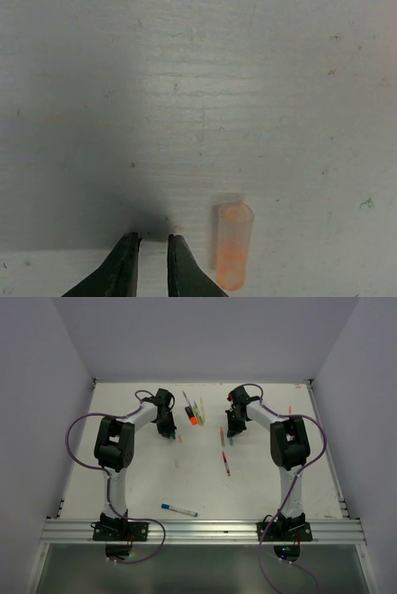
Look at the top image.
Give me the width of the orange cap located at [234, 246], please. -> 1.2 centimetres
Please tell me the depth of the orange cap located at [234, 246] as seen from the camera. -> 15.5 centimetres
